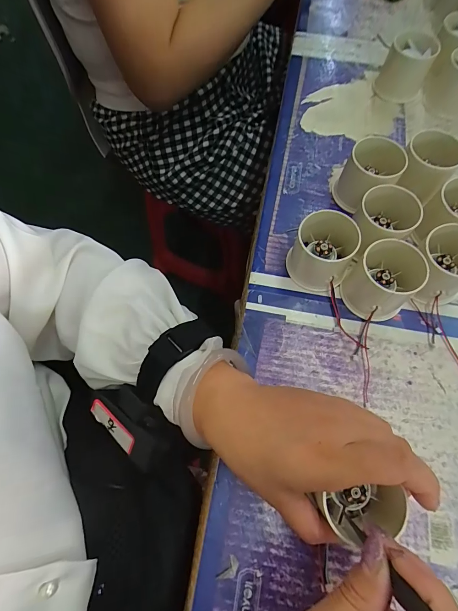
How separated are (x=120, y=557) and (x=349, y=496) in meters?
0.18

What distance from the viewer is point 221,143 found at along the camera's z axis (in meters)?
0.52

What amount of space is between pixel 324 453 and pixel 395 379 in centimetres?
12.3

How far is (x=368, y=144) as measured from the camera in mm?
305

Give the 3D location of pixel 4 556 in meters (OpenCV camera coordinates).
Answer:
(-0.118, 0.132, 0.169)

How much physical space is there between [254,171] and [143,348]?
417 mm

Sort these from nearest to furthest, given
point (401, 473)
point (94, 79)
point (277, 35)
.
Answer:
point (401, 473) < point (94, 79) < point (277, 35)

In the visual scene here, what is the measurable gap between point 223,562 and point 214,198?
0.50 meters

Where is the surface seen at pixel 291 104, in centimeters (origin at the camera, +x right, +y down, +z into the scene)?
(7.4, -24.1, 38.5)

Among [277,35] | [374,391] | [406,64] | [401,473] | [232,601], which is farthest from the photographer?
[277,35]

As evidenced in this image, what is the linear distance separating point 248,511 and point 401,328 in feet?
0.65

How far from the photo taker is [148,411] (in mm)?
235

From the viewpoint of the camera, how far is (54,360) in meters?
0.33

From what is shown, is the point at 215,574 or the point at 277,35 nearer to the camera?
the point at 215,574

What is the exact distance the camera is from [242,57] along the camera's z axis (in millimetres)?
523

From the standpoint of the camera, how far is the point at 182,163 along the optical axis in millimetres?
525

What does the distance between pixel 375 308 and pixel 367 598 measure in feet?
0.63

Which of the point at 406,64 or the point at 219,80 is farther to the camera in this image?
the point at 219,80

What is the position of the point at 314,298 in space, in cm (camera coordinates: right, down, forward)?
(7.9, -0.6, 29.6)

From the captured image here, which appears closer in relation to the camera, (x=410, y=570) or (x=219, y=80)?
(x=410, y=570)

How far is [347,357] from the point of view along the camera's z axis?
27.7cm

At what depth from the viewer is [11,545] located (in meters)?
0.17

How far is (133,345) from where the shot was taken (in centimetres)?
24.0
